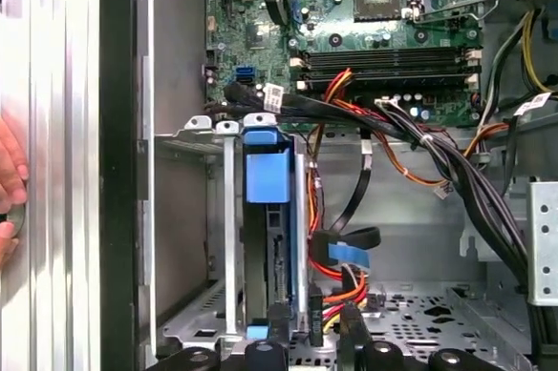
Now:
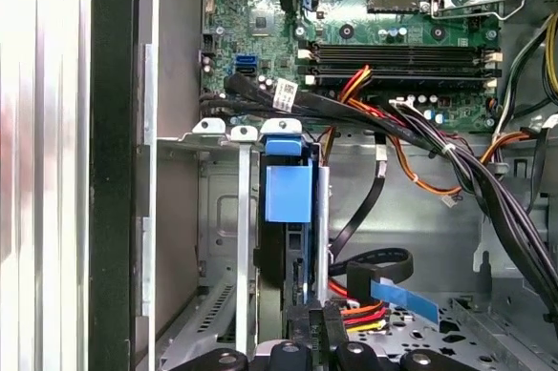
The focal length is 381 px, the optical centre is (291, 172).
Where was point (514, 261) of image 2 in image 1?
[485, 239]
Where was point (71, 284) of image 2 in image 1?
[96, 280]
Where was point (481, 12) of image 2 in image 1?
[459, 14]
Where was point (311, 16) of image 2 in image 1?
[303, 28]
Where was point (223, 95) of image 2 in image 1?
[224, 103]
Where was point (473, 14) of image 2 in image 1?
[452, 16]
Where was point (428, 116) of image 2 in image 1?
[414, 113]
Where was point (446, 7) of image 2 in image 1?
[427, 11]
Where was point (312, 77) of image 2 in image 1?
[303, 82]
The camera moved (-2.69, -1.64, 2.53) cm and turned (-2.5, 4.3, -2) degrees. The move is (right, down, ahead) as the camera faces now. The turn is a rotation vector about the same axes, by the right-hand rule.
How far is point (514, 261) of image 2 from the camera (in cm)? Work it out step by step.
In image 1: (485, 239)
Lens distortion: small
With the camera's turn undone = (485, 239) rotated by (2.5, -4.3, 2) degrees = (447, 226)
Disparity in x = 447 - 514 = -67 px
Pixels from centre = 447 - 291 = 156 px
Depth = (focal length * move right - pixels from centre * move ahead) / disparity = (381 * (-2.69) - 156 * 2.53) / (-67) = (-1024.89 - 394.68) / (-67) = -1419.57 / (-67) = 21.2 cm
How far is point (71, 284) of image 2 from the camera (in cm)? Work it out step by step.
In image 1: (96, 280)
Lens distortion: small
With the camera's turn undone = (96, 280) rotated by (2.5, -4.3, 2) degrees = (57, 259)
Disparity in y = 259 - 284 = -25 px
Pixels from centre = 259 - 172 = 87 px
Depth = (focal length * move down - pixels from centre * move ahead) / disparity = (381 * (-1.64) - 87 * 2.53) / (-25) = (-624.84 - 220.11) / (-25) = -844.95 / (-25) = 33.8 cm
